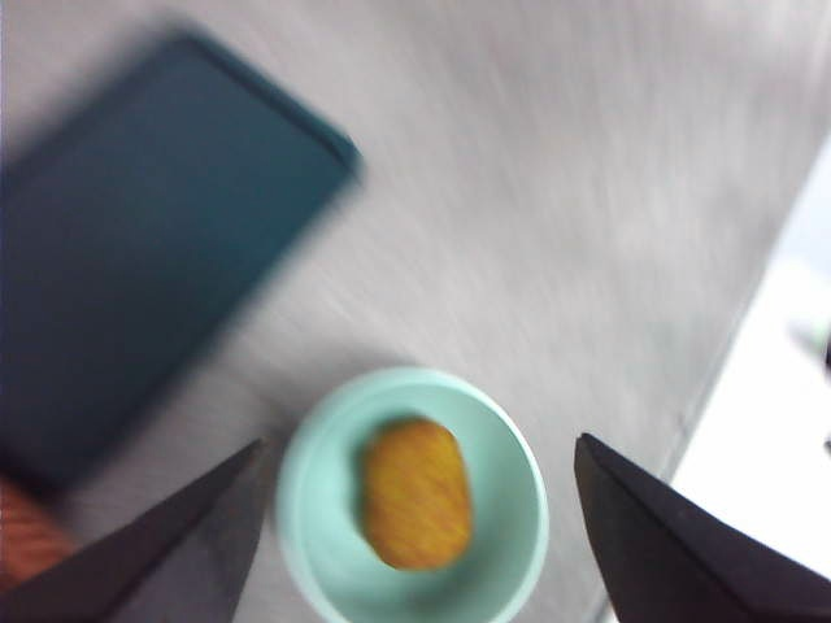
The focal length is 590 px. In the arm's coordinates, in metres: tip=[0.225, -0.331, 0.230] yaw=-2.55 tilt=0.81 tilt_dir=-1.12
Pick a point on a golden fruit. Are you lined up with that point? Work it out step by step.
Golden fruit: pixel (416, 493)
Spot straight below the gripper: (375, 531)
Gap right in the image ≈ 0.019 m
Gap up in the image ≈ 0.016 m
Image right, in the arm's axes = (cos(yaw), sin(yaw)) = (cos(-2.55), sin(-2.55)) = (-0.830, -0.558)
Image up, in the arm's axes = (-sin(yaw), cos(yaw)) = (0.558, -0.830)
Move = gap right × image right + gap up × image up = 0.019 × (-0.830, -0.558) + 0.016 × (0.558, -0.830) = (-0.007, -0.024) m
Goal = tip + move = (0.225, -0.331) + (-0.007, -0.024) = (0.218, -0.355) m
Distance to move = √((-0.007)² + (-0.024)²) = 0.025 m
Lined up (within 0.02 m)? 0.025 ≥ 0.02, so no
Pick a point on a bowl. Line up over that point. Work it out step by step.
Bowl: pixel (310, 506)
Spot straight below the gripper: (375, 531)
Gap right in the image ≈ -0.031 m
Gap up in the image ≈ 0.013 m
Image right, in the arm's axes = (cos(yaw), sin(yaw)) = (cos(-2.55), sin(-2.55)) = (-0.830, -0.558)
Image up, in the arm's axes = (-sin(yaw), cos(yaw)) = (0.558, -0.830)
Move = gap right × image right + gap up × image up = -0.031 × (-0.830, -0.558) + 0.013 × (0.558, -0.830) = (0.033, 0.007) m
Goal = tip + move = (0.225, -0.331) + (0.033, 0.007) = (0.258, -0.324) m
Distance to move = √(0.033² + 0.007²) = 0.034 m
Lined up before the move (within 0.02 m)? 0.034 ≥ 0.02, so no
